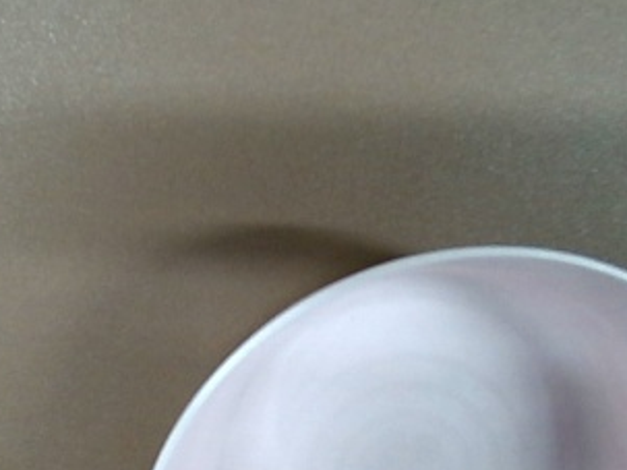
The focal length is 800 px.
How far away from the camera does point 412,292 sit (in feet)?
0.570

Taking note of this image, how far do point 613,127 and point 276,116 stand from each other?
7.1cm

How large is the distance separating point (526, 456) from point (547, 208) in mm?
56

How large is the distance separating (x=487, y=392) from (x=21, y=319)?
0.338 ft

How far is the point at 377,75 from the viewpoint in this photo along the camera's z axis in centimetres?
17.1

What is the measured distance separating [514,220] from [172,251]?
0.073 meters

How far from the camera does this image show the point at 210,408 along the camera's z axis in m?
0.160

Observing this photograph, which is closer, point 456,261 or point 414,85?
point 456,261

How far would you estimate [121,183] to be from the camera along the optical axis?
16.5 centimetres

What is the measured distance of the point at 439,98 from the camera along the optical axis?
174 millimetres

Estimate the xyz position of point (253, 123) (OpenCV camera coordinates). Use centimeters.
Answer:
(-1.3, -2.3, 16.8)

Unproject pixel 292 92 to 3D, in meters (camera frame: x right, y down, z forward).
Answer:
(-0.005, -0.029, 0.169)

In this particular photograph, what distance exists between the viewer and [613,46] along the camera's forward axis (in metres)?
0.178

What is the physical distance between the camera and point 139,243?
167 millimetres

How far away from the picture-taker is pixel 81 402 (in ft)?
0.553

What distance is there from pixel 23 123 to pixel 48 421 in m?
0.064

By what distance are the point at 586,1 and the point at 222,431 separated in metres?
0.116

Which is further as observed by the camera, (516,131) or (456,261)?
(516,131)

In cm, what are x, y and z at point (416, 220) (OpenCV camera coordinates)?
(2.1, -0.3, 17.6)

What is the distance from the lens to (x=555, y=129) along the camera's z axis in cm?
17.9

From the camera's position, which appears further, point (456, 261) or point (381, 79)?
point (381, 79)
